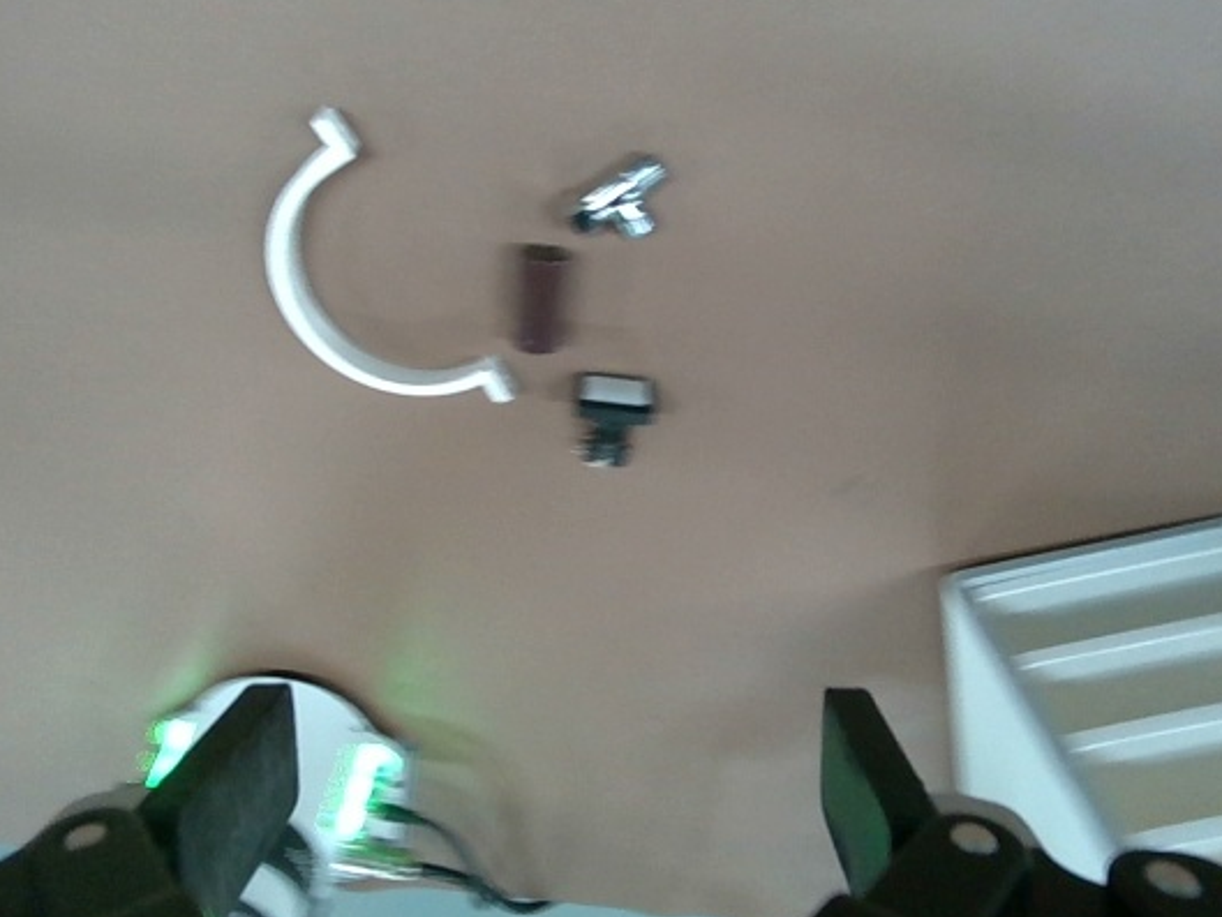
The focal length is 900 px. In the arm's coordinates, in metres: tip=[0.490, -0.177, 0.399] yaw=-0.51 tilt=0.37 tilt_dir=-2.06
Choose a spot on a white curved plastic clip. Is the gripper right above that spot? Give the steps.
White curved plastic clip: at (338, 148)
Going straight down, the gripper lands at: (588, 212)
Offset right in the picture: about -0.138 m
Offset up in the picture: about 0.037 m
Picture right, in the arm's axes = (cos(yaw), sin(yaw)) = (cos(-0.51), sin(-0.51)) = (0.873, -0.488)
Picture up, in the arm's axes = (-sin(yaw), cos(yaw)) = (0.488, 0.873)
Move = offset right * picture right + offset up * picture up = -0.138 * (0.873, -0.488) + 0.037 * (0.488, 0.873) = (-0.102, 0.100) m
New position = tip + move = (0.490, -0.177) + (-0.102, 0.100) = (0.388, -0.077) m
Length of the move = sqrt((-0.102)^2 + 0.100^2) = 0.143 m
Lined up (within 0.02 m)? 0.143 >= 0.02, so no
